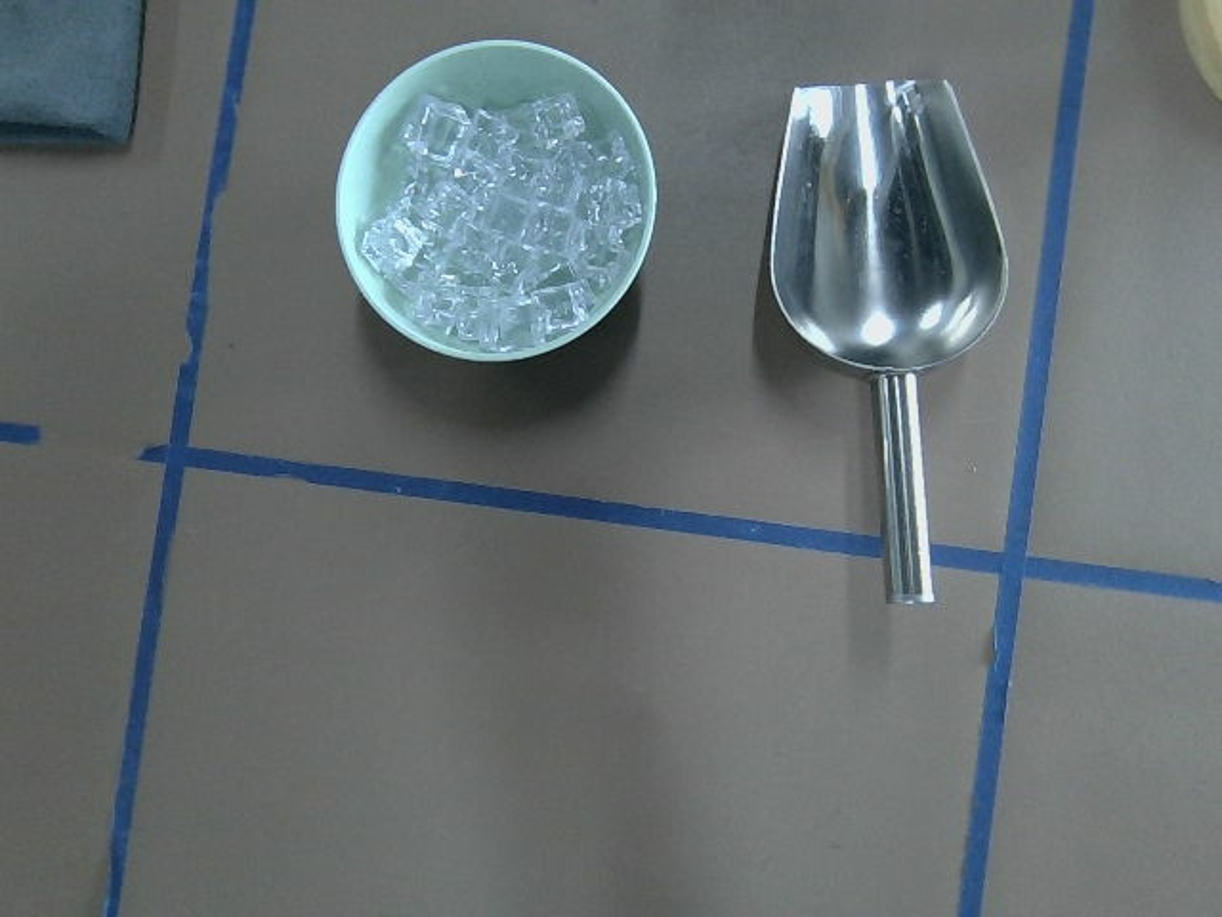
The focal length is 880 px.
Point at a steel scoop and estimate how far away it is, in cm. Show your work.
Pixel: (888, 253)
Endpoints: (889, 81), (889, 600)
Apparent size = 600 - 81 = 519 px
Actual size ≈ 23.4 cm
Distance from the camera = focal length * actual size / apparent size = 880 * 23.4 / 519 = 39.7 cm
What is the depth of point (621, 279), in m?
0.366
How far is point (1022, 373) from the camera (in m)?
0.404
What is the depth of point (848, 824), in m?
0.404
